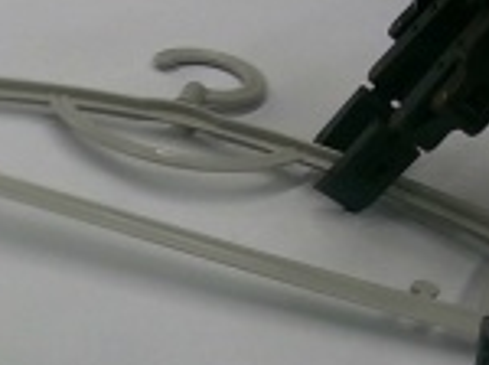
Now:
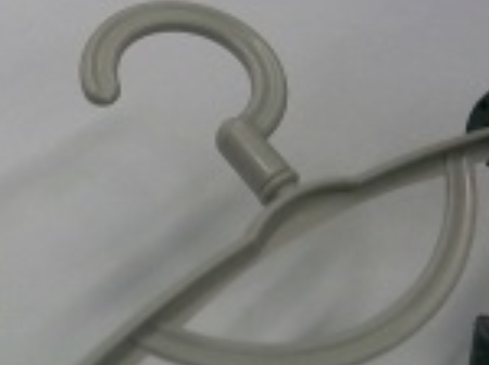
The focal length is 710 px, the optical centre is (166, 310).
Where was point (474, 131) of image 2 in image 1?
moved
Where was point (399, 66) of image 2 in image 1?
hidden
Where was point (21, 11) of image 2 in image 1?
out of view
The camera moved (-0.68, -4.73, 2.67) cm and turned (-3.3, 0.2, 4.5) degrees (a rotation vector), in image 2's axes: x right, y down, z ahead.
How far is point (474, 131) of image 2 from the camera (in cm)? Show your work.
Match in image 1: it moved, so can't triangulate
Depth by eye ~ 23.1 cm
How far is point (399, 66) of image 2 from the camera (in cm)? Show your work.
Match in image 1: hidden, so can't triangulate
Depth by eye ~ 38.3 cm
